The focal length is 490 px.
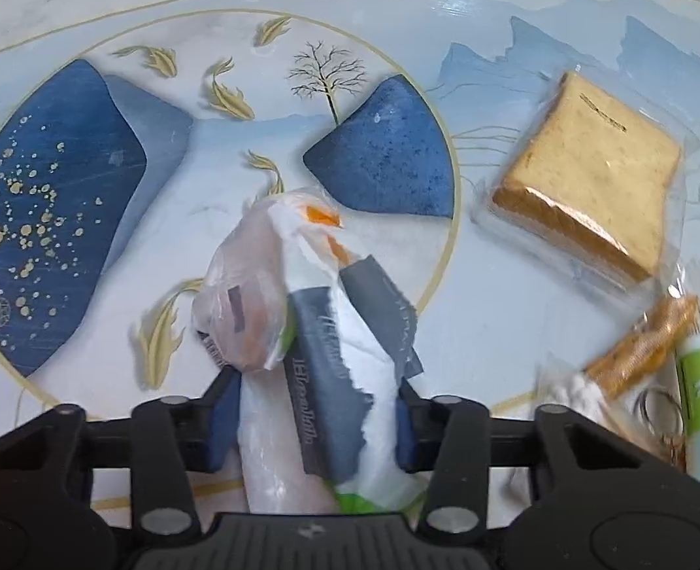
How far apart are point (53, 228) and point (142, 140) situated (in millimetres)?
61

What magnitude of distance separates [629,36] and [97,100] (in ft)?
1.248

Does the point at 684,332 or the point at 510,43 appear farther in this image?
the point at 510,43

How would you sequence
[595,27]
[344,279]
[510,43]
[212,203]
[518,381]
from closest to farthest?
[344,279] → [518,381] → [212,203] → [510,43] → [595,27]

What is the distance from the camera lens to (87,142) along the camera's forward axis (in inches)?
8.37

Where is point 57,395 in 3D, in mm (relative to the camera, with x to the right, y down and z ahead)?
(-111, 44, 161)

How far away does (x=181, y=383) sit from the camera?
6.67 inches

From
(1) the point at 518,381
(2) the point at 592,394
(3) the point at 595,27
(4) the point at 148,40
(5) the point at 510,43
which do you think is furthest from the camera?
(3) the point at 595,27

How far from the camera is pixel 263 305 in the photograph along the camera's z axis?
127 millimetres

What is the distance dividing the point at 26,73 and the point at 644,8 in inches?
19.58

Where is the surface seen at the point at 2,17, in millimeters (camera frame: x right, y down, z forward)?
(-263, -203, 262)

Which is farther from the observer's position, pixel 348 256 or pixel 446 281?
pixel 446 281

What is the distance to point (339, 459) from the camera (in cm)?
10.8

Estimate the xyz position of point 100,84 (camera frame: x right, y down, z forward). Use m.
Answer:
(-0.138, -0.112, 0.231)

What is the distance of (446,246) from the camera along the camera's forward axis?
0.204 m

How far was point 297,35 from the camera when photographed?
25.8 cm

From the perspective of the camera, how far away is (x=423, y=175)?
0.719 feet

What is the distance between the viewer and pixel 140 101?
22.7 cm

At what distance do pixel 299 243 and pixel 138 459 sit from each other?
7.2 cm

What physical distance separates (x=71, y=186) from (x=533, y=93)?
25.3 centimetres

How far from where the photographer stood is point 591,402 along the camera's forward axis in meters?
0.156

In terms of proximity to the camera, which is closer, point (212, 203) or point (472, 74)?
point (212, 203)

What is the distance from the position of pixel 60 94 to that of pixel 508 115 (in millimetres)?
251
